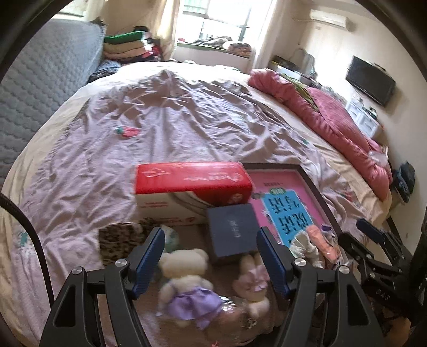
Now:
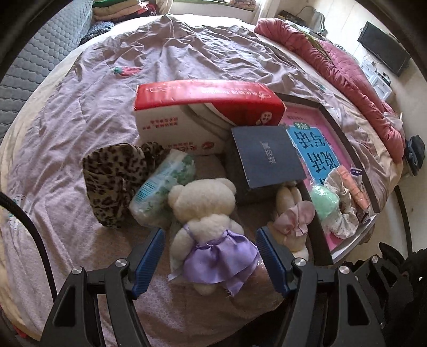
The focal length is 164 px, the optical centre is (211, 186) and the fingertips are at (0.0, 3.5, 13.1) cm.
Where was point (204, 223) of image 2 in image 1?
[182, 280]
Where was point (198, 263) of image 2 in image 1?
[177, 305]
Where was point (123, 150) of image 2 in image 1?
[128, 228]
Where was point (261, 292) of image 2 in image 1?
[225, 330]
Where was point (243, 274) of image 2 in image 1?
[209, 316]
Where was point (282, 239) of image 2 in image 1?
[244, 292]
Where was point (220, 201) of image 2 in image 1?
[194, 266]
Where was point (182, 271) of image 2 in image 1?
[166, 311]
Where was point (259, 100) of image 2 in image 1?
[230, 185]
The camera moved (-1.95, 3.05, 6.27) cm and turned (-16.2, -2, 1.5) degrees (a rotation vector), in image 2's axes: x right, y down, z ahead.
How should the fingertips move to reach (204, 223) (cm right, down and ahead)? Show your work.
Same point in image 1: (182, 280)
Lens distortion: too large to triangulate
Depth by eye: about 12.8 cm
Right of the camera = (x - centre x) * depth / focal length = (204 - 211) * 12.8 / 164 = -0.5 cm
Down from the camera = (y - centre y) * depth / focal length = (223 - 186) * 12.8 / 164 = 2.9 cm
From the fingertips = (right, down, depth) - fingertips = (-0.5, 2.9, 12.8) - (0.0, 3.5, 13.1) = (-0.5, -0.6, -0.3) cm
Between the fingers? yes
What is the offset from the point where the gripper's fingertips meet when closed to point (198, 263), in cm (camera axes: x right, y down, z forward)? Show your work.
Same point in image 1: (177, 305)
Lens distortion: too large to triangulate
Depth by eye: about 11.5 cm
Right of the camera: about -1.0 cm
Down from the camera: about 5.8 cm
From the fingertips = (right, down, depth) - fingertips = (-1.0, 5.8, 11.5) - (0.0, 3.5, 13.1) = (-1.0, 2.3, -1.6) cm
Between the fingers? no
